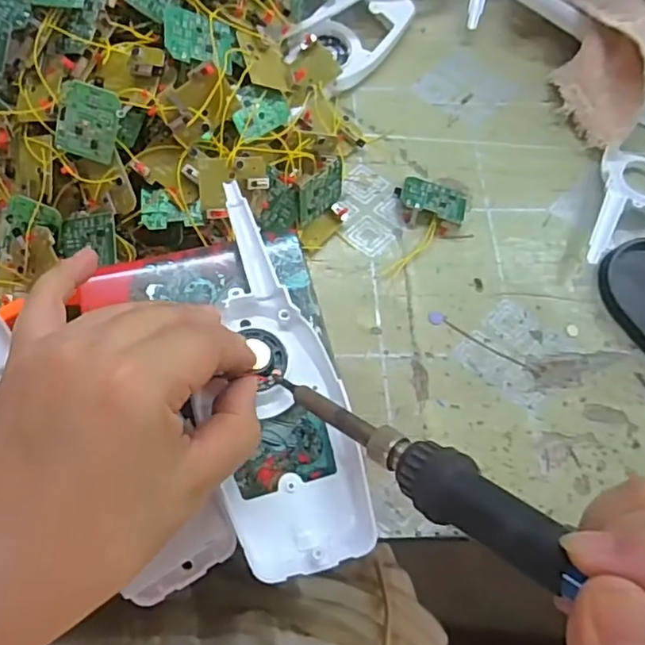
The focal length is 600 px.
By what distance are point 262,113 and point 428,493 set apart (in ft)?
0.820

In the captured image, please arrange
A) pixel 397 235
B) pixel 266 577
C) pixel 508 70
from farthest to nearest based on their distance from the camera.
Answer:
pixel 508 70 > pixel 397 235 > pixel 266 577

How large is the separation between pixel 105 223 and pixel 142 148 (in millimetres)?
51

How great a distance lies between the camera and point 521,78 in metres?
0.461

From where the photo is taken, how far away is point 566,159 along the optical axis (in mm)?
444

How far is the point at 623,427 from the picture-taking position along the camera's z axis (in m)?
0.386

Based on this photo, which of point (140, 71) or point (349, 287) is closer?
point (140, 71)

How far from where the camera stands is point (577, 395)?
0.387 m

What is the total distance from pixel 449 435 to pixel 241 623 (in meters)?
0.172

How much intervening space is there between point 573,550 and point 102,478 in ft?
0.413

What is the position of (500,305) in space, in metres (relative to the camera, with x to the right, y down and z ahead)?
(0.109, -0.013, 0.400)

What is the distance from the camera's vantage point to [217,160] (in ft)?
1.095

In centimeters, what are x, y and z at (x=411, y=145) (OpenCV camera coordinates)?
(6.0, -12.5, 42.6)

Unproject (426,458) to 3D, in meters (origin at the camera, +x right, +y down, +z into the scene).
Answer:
(0.031, 0.042, 0.200)

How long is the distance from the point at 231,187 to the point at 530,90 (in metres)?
0.284

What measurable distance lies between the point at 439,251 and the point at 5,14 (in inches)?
11.95

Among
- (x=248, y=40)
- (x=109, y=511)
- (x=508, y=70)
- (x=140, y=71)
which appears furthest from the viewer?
(x=508, y=70)

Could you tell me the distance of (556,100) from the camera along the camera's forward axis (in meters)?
0.449

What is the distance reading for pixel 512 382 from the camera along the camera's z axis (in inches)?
15.12

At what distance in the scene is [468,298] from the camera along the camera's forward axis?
397 mm

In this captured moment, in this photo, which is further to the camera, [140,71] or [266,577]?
[140,71]

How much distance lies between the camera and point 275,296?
0.269 m
